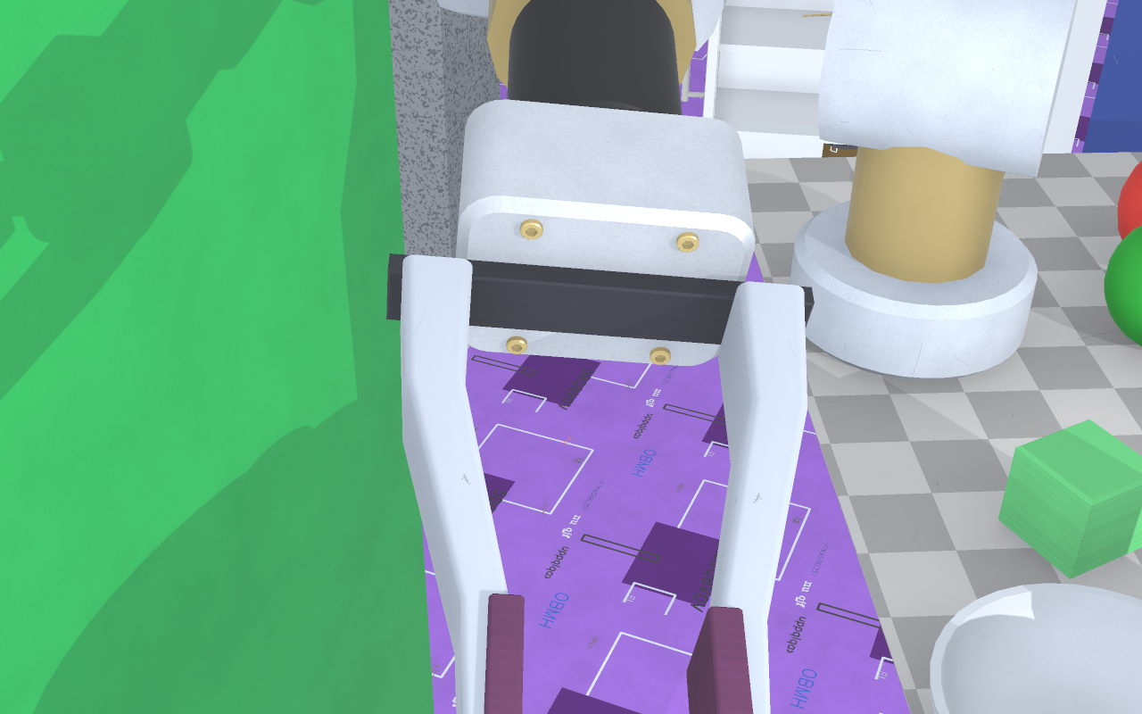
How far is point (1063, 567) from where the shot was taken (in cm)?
45.5

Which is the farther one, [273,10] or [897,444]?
[273,10]

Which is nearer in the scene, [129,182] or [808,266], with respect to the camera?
[129,182]

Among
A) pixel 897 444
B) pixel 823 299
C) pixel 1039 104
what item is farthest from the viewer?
pixel 823 299

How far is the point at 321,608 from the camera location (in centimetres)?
72.9

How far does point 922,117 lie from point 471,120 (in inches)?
9.28

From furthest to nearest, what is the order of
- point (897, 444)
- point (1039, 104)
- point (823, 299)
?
point (823, 299), point (897, 444), point (1039, 104)

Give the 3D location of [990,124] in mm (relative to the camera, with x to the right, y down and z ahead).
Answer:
(148, -82, 490)

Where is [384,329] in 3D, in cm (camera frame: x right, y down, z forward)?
(-9.7, -1.4, 72.2)

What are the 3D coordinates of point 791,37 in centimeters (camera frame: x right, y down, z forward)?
(38.0, -55.0, 239.1)

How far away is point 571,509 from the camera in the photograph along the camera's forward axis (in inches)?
73.42

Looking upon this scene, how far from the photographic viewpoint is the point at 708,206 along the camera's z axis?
0.300 meters

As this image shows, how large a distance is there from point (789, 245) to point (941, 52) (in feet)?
0.534

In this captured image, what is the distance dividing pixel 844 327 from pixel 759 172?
172 millimetres

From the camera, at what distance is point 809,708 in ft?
5.195

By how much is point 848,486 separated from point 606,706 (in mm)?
1146

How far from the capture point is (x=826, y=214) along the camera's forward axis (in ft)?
1.926

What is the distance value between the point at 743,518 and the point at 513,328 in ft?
0.256

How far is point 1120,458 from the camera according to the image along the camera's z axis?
45.4 centimetres

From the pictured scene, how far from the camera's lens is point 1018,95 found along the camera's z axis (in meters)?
0.481

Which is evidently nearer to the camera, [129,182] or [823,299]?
[129,182]

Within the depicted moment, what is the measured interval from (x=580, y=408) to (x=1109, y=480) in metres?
1.617

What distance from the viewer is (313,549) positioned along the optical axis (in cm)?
70.5
